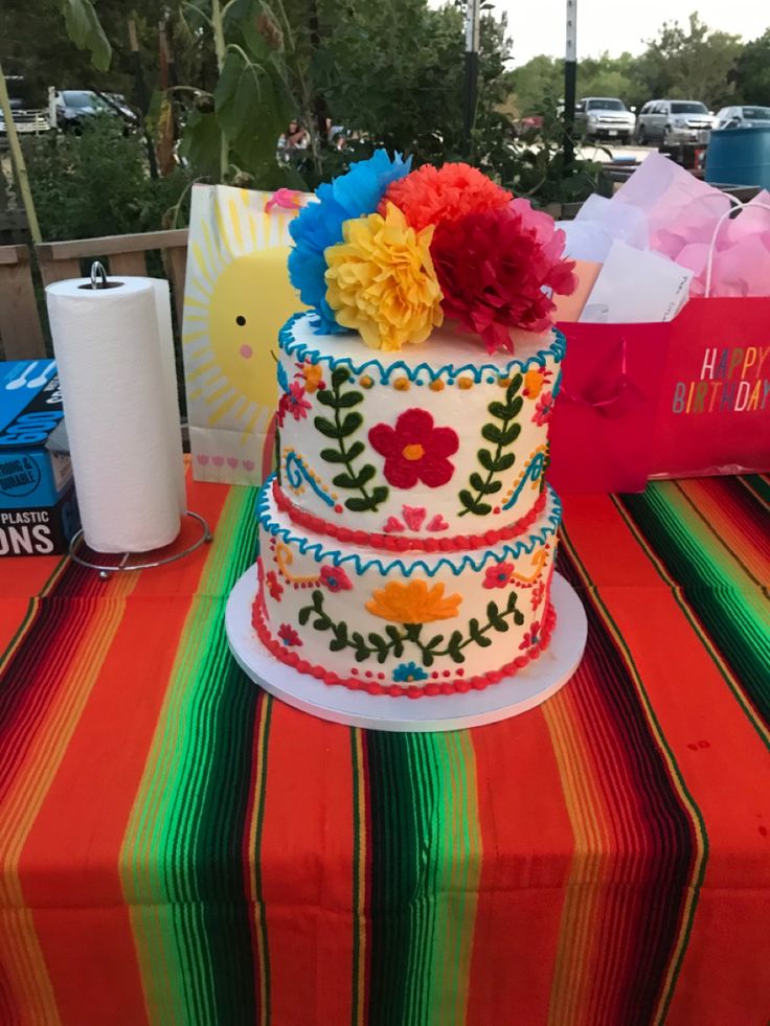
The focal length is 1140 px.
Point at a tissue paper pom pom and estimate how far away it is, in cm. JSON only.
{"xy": [331, 223], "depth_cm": 94.4}
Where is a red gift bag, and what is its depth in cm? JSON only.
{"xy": [607, 406], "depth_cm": 128.5}
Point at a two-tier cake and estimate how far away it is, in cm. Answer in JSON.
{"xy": [412, 438], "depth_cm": 92.1}
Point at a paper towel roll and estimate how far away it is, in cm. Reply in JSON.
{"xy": [119, 410], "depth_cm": 109.9}
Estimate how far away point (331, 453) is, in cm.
94.3
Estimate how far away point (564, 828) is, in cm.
88.1
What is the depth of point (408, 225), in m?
0.928
